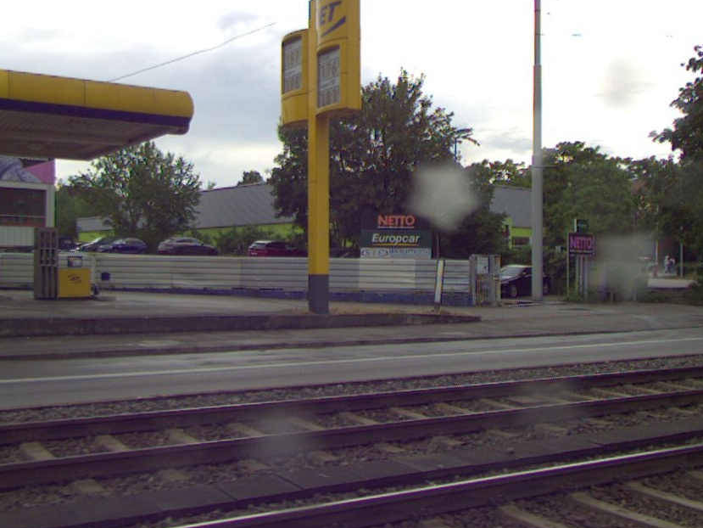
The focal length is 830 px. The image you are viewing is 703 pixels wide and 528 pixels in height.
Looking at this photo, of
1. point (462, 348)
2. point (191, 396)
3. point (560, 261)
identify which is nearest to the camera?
point (191, 396)

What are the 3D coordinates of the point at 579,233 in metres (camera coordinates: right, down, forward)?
(9.95, -1.29, 37.53)

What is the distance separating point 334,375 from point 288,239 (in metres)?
44.4

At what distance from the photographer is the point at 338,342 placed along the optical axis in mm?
18347

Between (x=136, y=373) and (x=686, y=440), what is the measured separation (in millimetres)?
7822

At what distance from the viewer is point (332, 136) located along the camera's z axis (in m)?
49.7

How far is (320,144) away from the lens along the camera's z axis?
21653mm

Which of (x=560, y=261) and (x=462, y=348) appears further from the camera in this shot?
(x=560, y=261)

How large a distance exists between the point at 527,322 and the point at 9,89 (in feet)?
48.2

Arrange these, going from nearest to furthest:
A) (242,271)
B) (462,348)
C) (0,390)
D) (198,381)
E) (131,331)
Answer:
(0,390) < (198,381) < (462,348) < (131,331) < (242,271)

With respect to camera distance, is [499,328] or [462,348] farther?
[499,328]

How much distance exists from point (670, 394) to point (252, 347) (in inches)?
358

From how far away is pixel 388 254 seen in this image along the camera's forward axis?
30.1m

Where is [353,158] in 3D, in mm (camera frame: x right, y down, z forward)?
(31, -6088, 50150)

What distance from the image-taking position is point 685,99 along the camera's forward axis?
38.9 metres

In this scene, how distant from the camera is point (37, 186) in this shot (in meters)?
45.1

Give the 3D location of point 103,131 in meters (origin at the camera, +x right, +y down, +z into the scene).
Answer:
(-7.16, -3.67, 23.49)

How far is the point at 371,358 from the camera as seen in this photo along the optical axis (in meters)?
14.6

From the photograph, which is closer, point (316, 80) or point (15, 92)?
point (15, 92)

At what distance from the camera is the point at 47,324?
17.2m

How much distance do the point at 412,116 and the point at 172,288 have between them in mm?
25815

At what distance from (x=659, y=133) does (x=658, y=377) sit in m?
35.4

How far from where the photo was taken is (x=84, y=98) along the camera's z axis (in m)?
19.9
